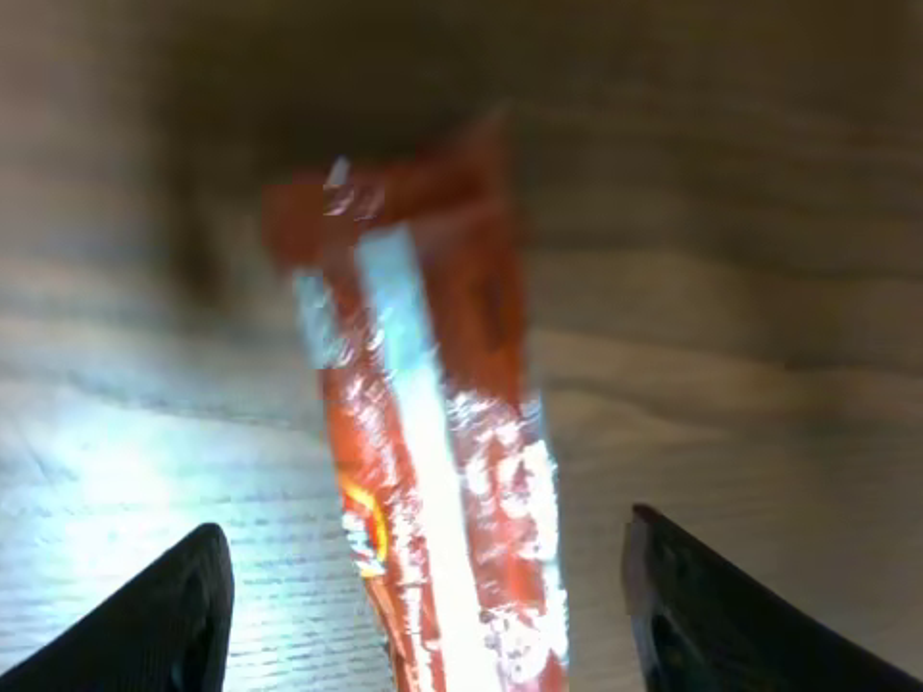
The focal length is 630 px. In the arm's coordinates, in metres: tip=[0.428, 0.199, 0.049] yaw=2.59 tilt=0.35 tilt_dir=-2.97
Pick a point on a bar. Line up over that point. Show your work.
Bar: at (435, 479)
Going straight down, the gripper lands at: (359, 468)
Gap right in the picture ~ 0.016 m
Gap up in the picture ~ -0.003 m
Picture right, in the arm's axes = (cos(yaw), sin(yaw)) = (cos(2.59), sin(2.59)) = (-0.852, 0.524)
Picture up, in the arm's axes = (-sin(yaw), cos(yaw)) = (-0.524, -0.852)
Move = gap right * picture right + gap up * picture up = 0.016 * (-0.852, 0.524) + (-0.003) * (-0.524, -0.852) = (-0.012, 0.011) m
Goal = tip + move = (0.428, 0.199) + (-0.012, 0.011) = (0.416, 0.210) m
Length of the move = sqrt((-0.012)**2 + 0.011**2) = 0.016 m
Lined up already (within 0.02 m)? 0.016 < 0.02, so yes
